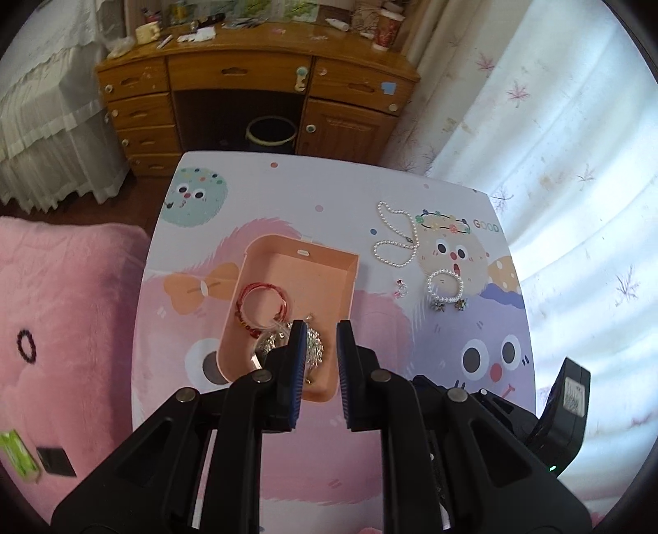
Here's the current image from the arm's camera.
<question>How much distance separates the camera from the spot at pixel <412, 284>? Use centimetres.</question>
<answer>36.0</answer>
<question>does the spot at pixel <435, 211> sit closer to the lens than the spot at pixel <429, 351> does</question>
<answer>No.</answer>
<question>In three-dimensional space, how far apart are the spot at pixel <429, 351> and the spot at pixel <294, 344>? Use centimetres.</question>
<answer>29.1</answer>
